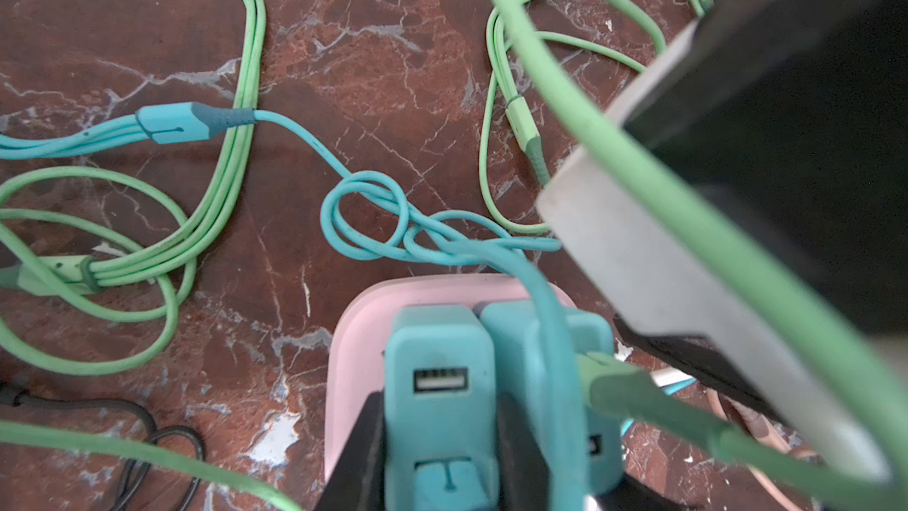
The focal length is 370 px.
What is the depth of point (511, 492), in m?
0.067
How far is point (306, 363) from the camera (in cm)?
15.5
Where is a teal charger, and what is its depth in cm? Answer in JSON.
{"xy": [439, 361], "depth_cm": 8.4}
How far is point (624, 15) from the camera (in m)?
0.213
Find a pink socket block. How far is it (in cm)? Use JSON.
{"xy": [363, 331], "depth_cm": 12.7}
